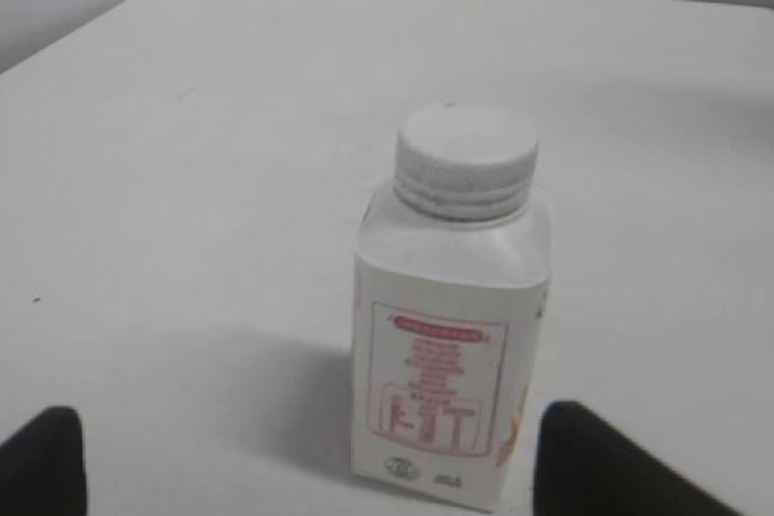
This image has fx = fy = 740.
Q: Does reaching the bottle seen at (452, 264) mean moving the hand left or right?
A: Right
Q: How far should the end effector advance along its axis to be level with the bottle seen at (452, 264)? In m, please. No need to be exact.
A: Approx. 0.07 m
